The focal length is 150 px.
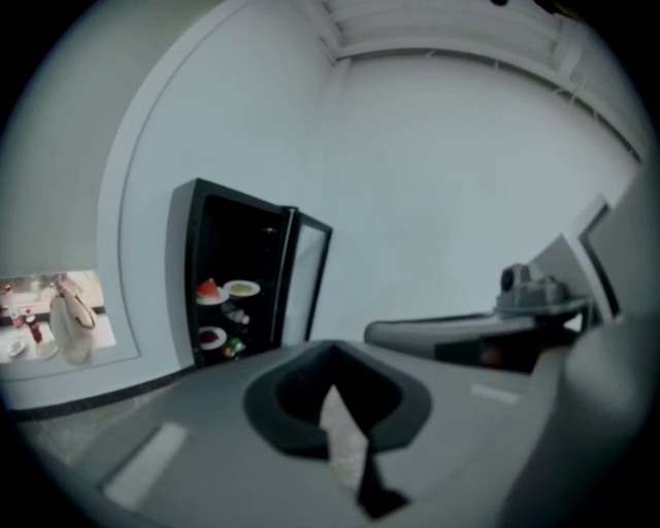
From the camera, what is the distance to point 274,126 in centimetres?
74.1

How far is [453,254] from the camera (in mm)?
697

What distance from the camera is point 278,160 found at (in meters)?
0.861

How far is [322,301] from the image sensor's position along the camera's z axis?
1020 mm

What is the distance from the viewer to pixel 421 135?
70.8cm

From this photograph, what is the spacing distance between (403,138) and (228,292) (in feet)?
4.095

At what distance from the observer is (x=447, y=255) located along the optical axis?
2.334 feet

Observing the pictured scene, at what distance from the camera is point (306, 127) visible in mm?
944

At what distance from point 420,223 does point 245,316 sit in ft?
3.397

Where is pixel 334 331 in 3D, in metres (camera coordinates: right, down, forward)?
(0.018, 0.453, 0.992)

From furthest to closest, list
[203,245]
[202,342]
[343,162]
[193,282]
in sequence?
1. [343,162]
2. [203,245]
3. [202,342]
4. [193,282]

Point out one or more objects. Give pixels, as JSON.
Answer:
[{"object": "fridge", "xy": [231, 278]}]

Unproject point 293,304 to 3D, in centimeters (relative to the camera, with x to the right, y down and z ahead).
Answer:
(-26.2, 27.7, 102.2)

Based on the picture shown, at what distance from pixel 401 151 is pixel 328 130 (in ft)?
1.860

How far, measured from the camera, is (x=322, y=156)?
968 millimetres

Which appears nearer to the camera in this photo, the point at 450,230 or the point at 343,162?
the point at 450,230

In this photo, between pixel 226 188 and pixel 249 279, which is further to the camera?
pixel 249 279

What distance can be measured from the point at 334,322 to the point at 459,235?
90.1 centimetres
